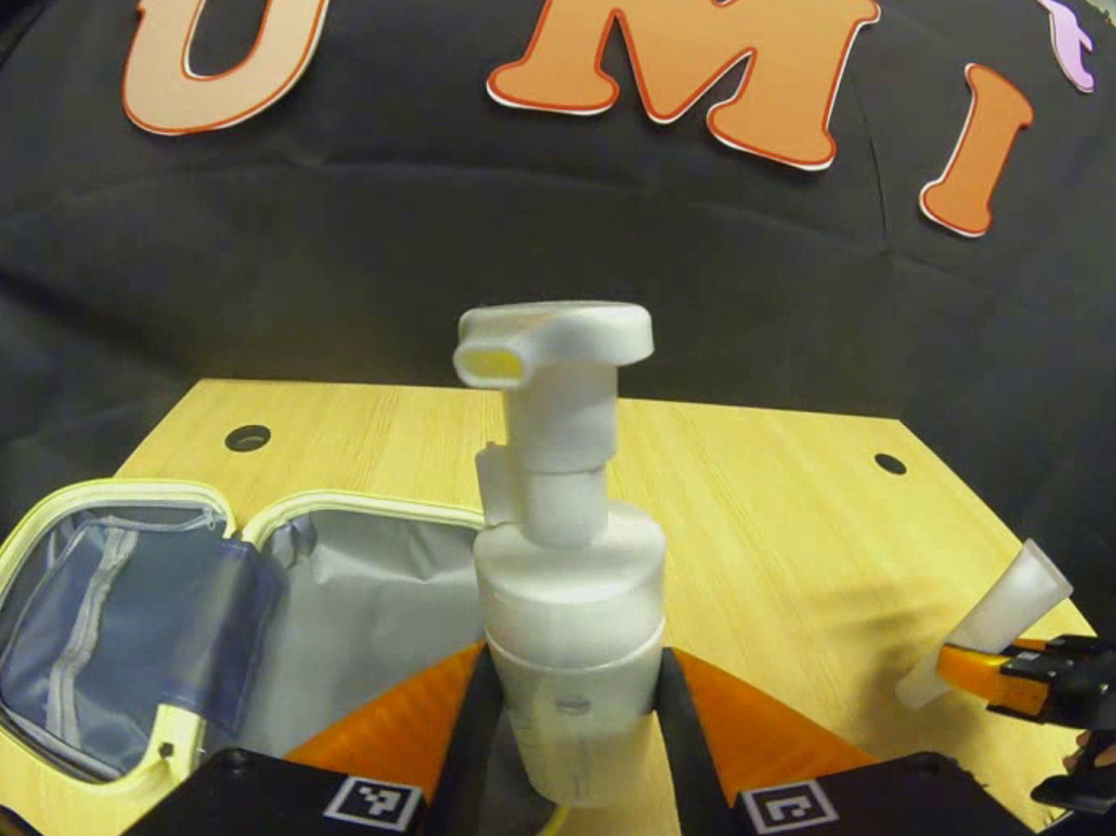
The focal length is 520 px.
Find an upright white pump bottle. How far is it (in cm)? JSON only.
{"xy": [566, 563], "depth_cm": 10.3}
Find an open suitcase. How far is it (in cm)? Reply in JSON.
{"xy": [194, 628], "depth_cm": 24.5}
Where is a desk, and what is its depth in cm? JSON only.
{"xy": [793, 531], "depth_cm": 52.2}
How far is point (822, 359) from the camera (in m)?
0.67
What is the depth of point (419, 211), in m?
0.49
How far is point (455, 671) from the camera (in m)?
0.12
